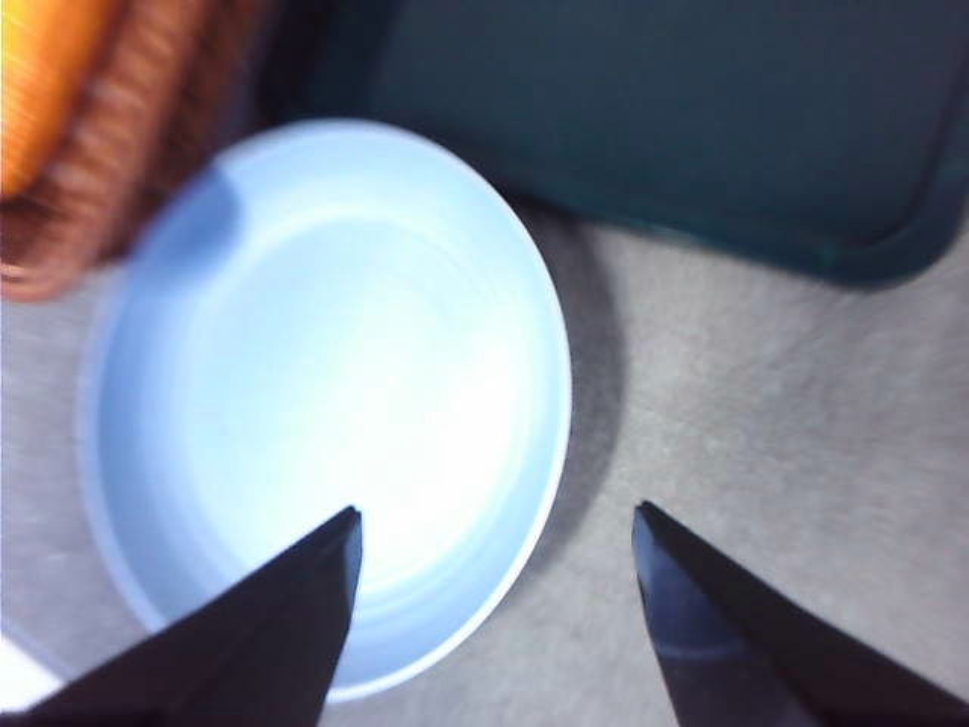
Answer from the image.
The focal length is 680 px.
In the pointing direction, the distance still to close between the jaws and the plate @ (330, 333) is 15.3 cm.
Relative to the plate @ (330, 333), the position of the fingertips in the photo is lower.
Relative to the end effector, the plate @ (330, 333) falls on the left.
